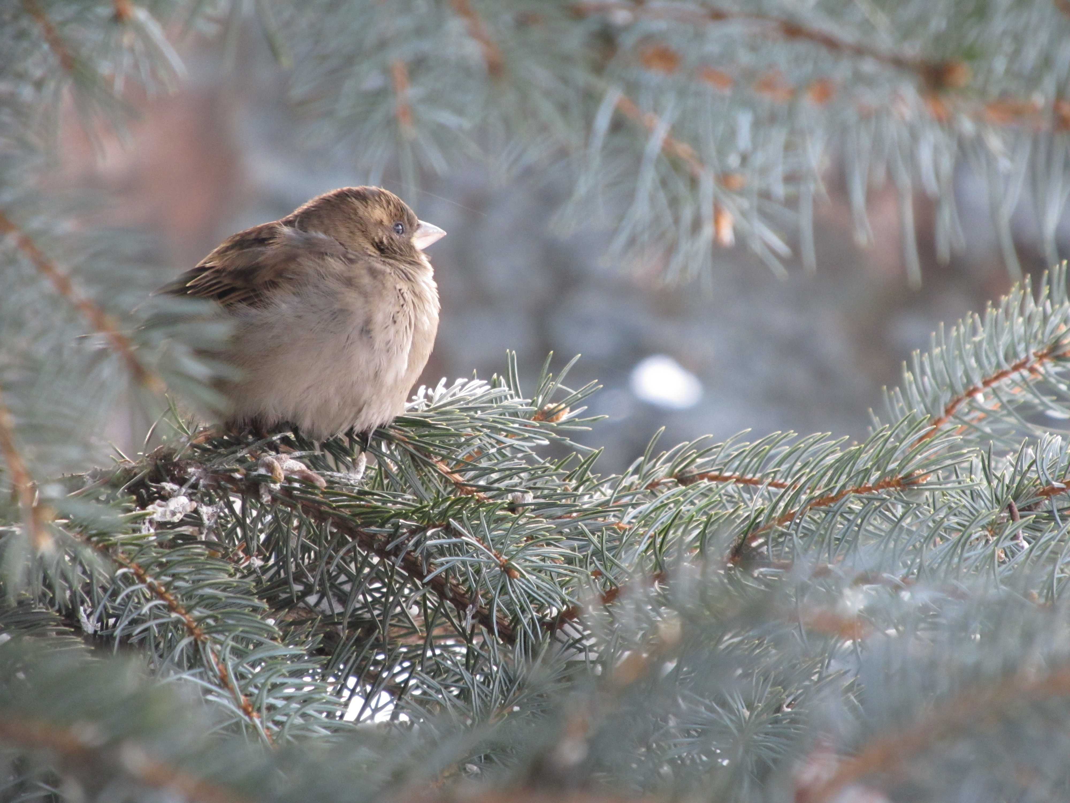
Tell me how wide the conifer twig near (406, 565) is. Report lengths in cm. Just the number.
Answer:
0.6
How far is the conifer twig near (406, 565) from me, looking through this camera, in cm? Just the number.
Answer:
40.2
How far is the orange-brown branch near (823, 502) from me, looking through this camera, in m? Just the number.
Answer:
0.387
